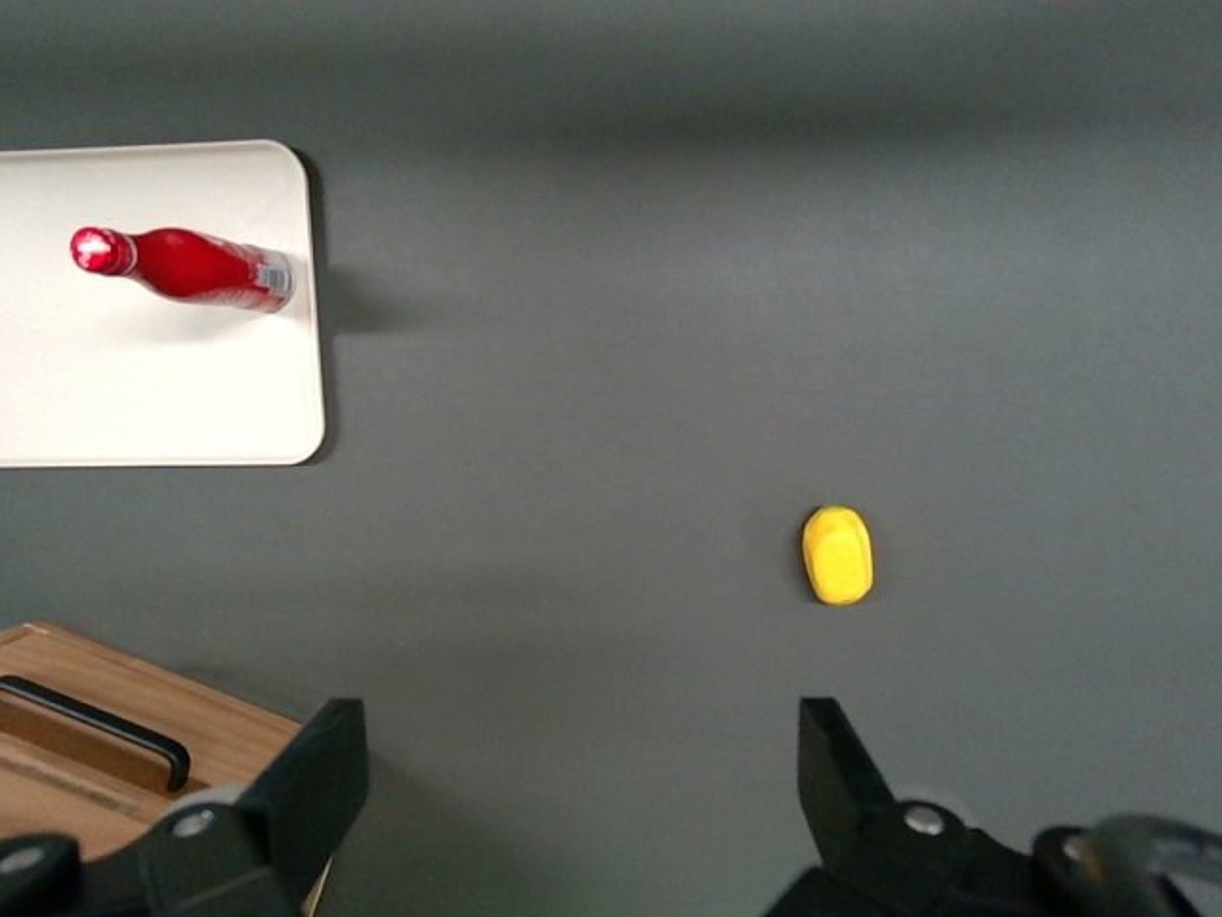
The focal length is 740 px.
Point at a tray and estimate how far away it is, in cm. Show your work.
Position in the image: (121, 373)
Edge pixels: (155, 148), (162, 465)
Size in pixels = sqrt((162 - 155)**2 + (465 - 148)**2) = 317 px
Actual size ~ 26.7 cm
Depth = focal length * actual size / size in pixels = 740 * 26.7 / 317 = 62.3 cm
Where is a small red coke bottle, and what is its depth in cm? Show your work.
Position in the image: (184, 266)
Edge pixels: (173, 298), (190, 232)
Size in pixels = sqrt((190 - 173)**2 + (298 - 232)**2) = 68 px
Actual size ~ 4.6 cm
Depth = focal length * actual size / size in pixels = 740 * 4.6 / 68 = 50.1 cm
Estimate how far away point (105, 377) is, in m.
0.63
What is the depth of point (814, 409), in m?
0.59
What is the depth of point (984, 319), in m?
0.57
